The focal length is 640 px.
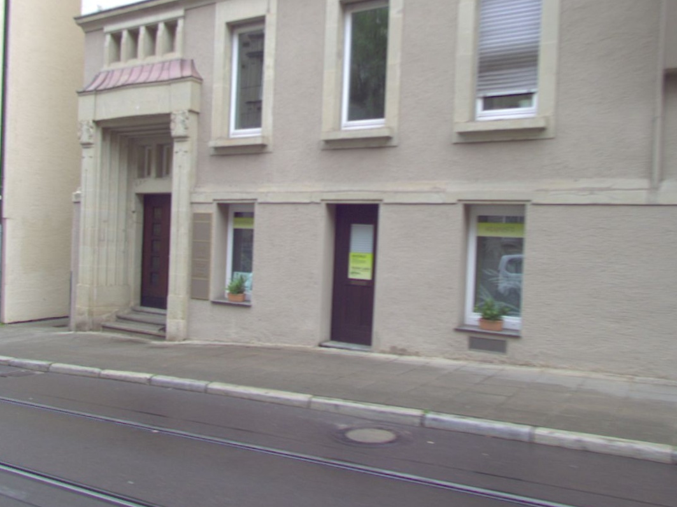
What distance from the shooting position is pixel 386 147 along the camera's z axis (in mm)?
9644

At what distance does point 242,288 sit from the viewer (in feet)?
36.2

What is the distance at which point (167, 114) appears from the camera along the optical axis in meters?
11.8

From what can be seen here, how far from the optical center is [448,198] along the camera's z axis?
905 centimetres

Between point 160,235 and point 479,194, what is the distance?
8.00m

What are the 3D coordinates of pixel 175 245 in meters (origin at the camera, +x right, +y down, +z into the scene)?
(-3.00, -0.14, 11.50)

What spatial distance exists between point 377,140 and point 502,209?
2.08 m

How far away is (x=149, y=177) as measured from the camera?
43.7ft

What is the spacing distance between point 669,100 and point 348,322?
530cm

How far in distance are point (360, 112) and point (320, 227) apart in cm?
255

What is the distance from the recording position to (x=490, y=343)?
9.10 m

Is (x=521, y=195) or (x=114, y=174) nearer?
(x=521, y=195)

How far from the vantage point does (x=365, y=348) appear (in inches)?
384

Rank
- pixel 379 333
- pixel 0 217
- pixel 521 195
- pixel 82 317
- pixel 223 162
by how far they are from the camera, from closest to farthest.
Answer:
pixel 521 195 < pixel 379 333 < pixel 223 162 < pixel 82 317 < pixel 0 217

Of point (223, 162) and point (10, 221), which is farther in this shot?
point (10, 221)

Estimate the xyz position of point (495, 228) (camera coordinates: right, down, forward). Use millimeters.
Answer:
(2200, -348, 9160)

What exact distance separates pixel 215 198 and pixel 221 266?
1.18 m

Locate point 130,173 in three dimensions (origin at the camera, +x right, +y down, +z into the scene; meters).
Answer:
(-4.42, -1.66, 13.20)

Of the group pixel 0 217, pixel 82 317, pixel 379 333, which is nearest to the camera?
pixel 379 333

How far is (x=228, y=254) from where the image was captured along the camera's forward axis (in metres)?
11.5

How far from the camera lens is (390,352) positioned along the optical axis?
31.2 ft

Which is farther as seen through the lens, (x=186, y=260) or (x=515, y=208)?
(x=186, y=260)

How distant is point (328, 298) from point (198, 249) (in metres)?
2.73
